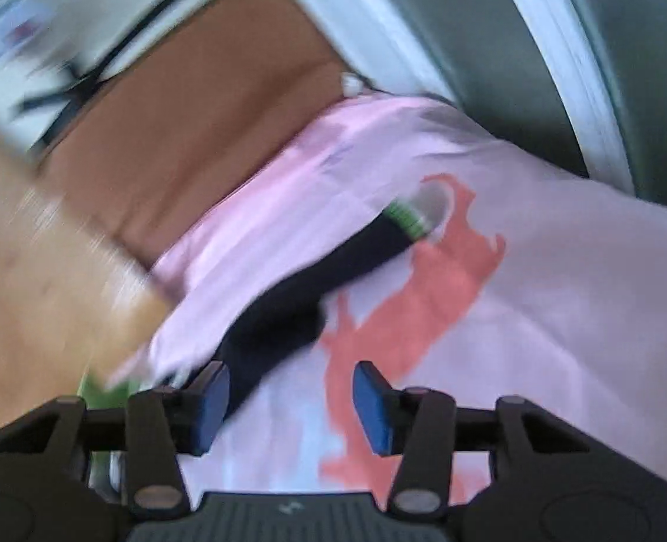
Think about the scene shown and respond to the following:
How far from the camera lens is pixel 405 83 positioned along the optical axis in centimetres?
40.2

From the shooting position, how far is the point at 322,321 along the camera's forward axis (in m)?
0.272

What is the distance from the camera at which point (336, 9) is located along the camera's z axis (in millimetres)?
354

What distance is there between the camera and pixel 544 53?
0.903 feet

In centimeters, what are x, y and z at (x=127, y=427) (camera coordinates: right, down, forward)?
(-3.8, 2.9, 7.1)

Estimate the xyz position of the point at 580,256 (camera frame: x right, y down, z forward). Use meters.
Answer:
(0.123, -0.008, 0.192)

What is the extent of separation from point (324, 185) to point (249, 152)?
0.242ft

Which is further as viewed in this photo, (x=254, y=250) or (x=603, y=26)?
(x=254, y=250)

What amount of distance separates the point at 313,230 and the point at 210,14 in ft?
0.682

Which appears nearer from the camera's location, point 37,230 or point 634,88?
point 634,88

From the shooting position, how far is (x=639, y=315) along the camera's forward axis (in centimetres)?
15.4

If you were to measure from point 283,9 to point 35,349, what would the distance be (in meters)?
0.394

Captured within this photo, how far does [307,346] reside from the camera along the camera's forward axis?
0.876 feet

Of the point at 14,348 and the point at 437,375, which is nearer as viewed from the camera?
the point at 437,375

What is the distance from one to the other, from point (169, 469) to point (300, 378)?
0.197 metres

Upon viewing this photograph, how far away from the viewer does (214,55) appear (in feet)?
1.081

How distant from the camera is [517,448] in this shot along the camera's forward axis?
69 millimetres
